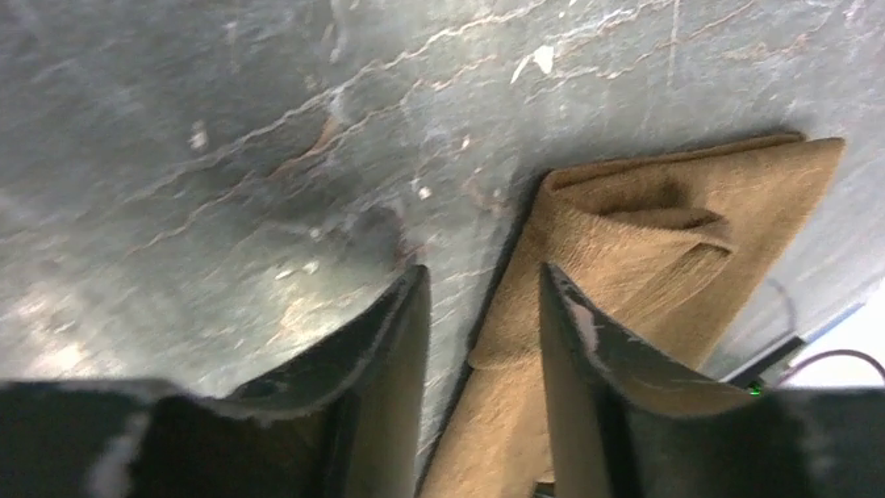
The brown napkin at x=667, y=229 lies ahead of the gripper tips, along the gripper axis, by 2.6 centimeters.
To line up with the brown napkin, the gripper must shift right.
